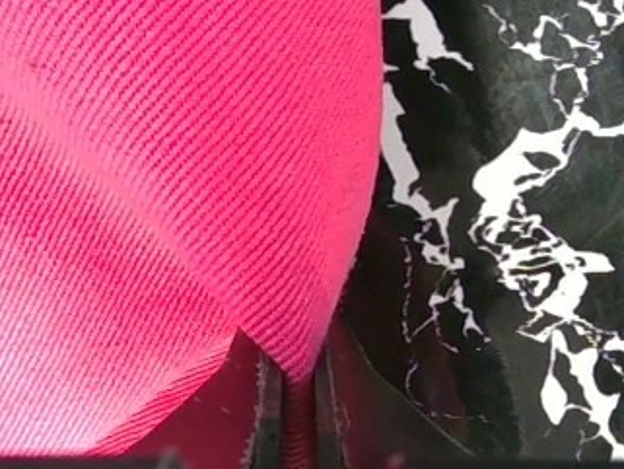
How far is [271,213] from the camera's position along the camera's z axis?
117 mm

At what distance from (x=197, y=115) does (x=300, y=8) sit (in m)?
0.023

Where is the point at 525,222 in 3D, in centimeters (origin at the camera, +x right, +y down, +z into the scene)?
(5.0, -0.3, 17.9)

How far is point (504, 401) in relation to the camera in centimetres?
20.4

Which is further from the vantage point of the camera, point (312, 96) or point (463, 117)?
point (463, 117)

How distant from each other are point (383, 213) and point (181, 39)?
0.082 meters

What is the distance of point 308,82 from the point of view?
11.8 centimetres

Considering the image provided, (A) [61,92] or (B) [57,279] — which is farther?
(B) [57,279]

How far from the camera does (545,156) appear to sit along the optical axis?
0.172 metres

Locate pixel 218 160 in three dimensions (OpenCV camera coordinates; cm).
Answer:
(-1.4, -1.1, 11.4)

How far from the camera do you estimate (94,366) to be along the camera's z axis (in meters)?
0.144

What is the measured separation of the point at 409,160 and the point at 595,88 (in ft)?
0.141

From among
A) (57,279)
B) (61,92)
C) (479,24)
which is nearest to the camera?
(61,92)

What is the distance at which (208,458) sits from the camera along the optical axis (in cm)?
7.8

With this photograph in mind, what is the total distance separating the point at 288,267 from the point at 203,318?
0.097ft

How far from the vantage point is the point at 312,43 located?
118mm

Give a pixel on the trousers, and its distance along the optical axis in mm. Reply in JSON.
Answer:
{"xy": [30, 102], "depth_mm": 123}

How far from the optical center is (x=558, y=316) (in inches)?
7.51
